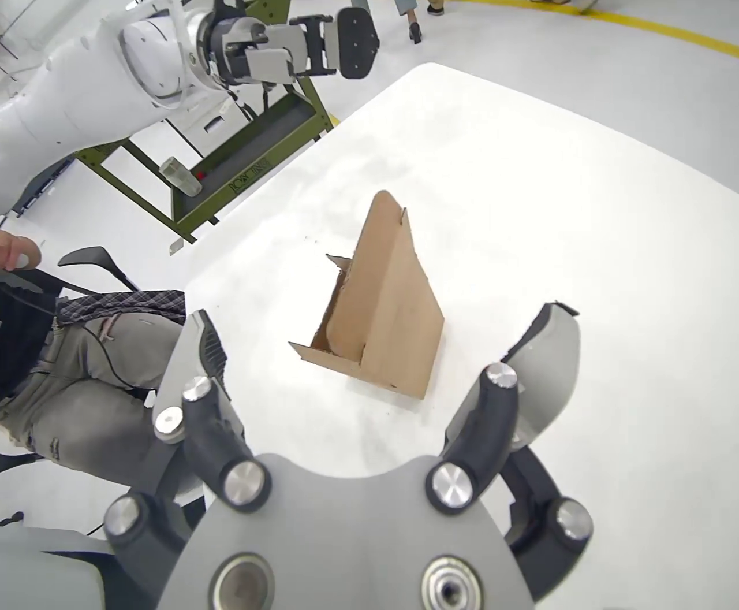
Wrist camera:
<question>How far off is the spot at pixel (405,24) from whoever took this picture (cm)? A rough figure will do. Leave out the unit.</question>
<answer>192</answer>
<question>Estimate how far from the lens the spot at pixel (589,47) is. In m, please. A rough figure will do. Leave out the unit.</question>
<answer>1.15</answer>
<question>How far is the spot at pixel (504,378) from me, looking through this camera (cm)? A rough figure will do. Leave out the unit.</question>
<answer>7</answer>
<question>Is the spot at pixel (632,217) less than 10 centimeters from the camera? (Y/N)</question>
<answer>N.</answer>
